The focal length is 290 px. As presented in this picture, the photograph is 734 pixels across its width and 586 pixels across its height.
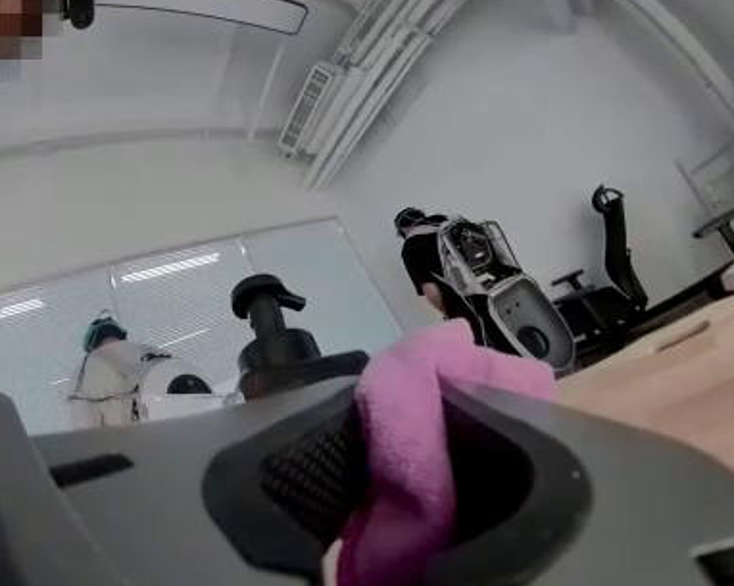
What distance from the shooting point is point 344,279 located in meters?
2.843

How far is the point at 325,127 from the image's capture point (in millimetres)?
2344

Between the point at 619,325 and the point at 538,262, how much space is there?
0.739 meters

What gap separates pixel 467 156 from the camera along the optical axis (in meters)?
2.066

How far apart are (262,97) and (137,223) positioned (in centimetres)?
145.3

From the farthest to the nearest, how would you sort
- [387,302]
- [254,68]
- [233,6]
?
[387,302], [254,68], [233,6]

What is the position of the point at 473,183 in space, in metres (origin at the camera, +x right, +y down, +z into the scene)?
(0.854, -0.866, 2.110)

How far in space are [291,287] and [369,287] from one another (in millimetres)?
796

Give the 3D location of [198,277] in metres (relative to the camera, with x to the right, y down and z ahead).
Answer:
(-1.350, -0.085, 2.219)

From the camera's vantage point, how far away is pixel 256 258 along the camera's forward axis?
2504mm

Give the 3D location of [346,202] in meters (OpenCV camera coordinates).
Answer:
(-0.243, -1.018, 3.201)

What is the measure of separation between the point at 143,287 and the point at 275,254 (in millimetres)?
1121

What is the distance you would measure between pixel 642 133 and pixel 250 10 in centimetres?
246.1

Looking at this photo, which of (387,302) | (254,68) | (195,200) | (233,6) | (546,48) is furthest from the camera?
(387,302)

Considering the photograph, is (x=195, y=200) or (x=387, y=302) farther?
(x=387, y=302)

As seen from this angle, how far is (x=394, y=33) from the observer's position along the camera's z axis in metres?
1.619

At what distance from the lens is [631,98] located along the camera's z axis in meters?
1.091

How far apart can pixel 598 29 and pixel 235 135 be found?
338.1cm

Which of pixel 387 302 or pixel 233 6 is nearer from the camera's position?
pixel 233 6

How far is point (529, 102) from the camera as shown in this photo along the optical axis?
61.76 inches

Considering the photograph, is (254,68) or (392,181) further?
(392,181)

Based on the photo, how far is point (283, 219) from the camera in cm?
275.8

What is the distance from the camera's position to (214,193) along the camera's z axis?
8.167ft
